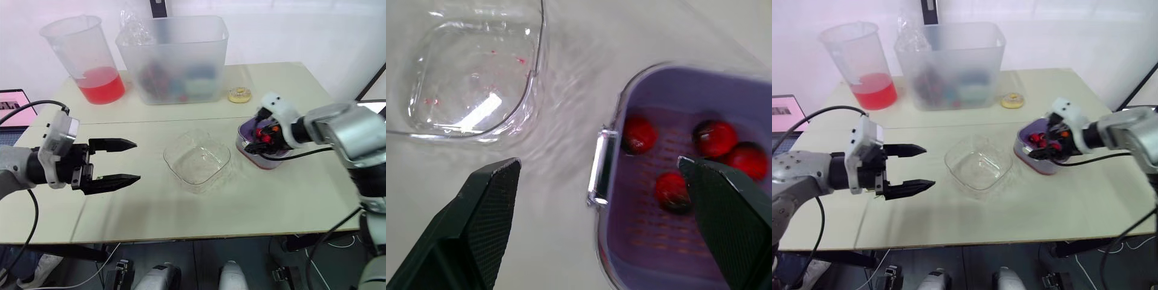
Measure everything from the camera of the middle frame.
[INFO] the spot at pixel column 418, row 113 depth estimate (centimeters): 21.9
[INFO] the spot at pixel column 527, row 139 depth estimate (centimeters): 21.5
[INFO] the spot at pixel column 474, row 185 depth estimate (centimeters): 7.0
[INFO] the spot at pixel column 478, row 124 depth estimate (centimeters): 21.7
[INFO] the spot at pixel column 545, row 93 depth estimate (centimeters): 22.3
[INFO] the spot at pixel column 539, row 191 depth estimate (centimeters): 20.6
